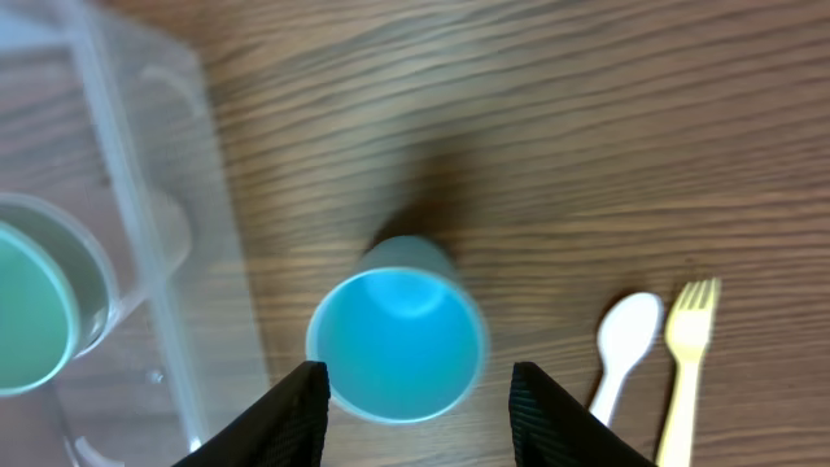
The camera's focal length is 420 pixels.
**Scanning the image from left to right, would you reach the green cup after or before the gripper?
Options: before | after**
before

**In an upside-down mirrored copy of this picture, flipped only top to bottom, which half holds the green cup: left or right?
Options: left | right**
left

